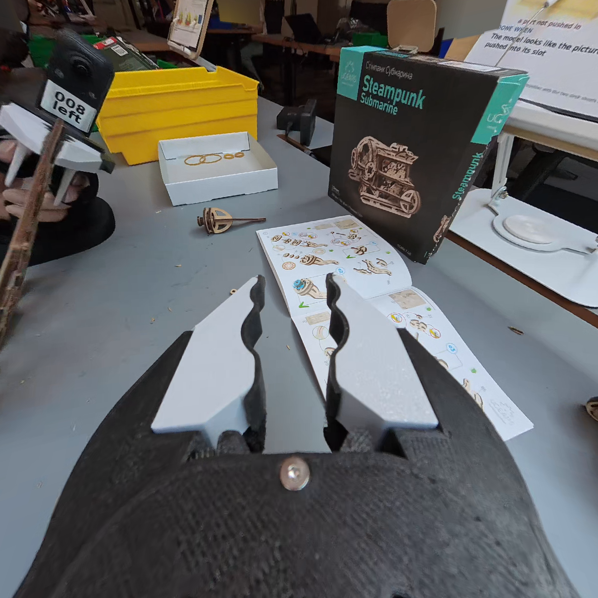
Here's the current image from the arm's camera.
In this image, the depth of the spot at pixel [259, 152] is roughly 47.3 centimetres.
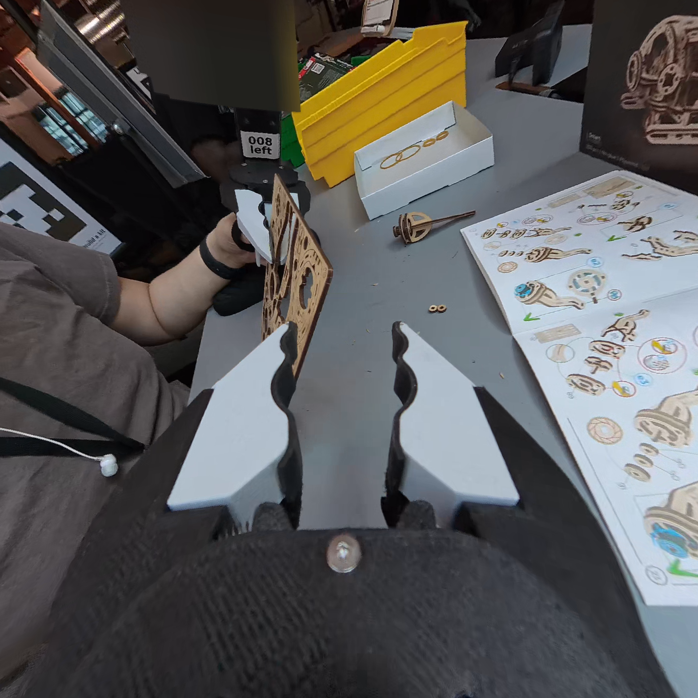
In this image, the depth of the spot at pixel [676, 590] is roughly 12.1 centimetres.
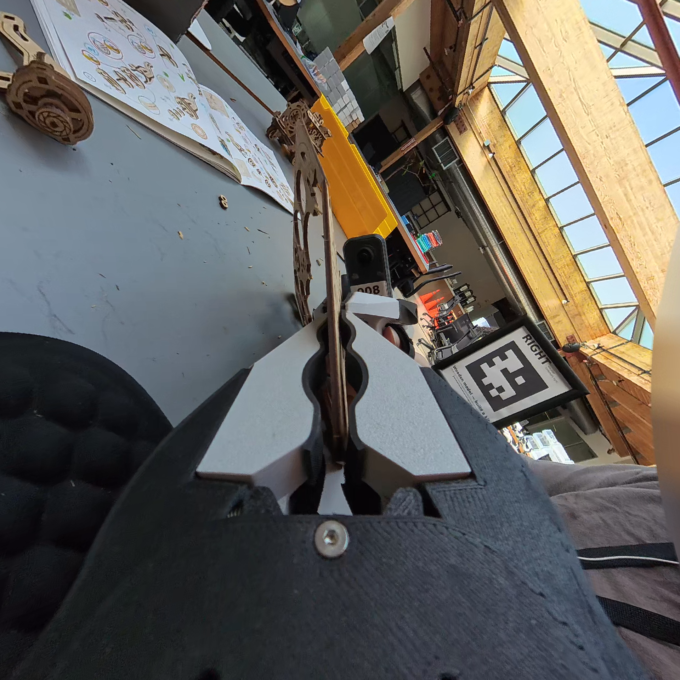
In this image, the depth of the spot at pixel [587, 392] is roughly 71.3 centimetres.
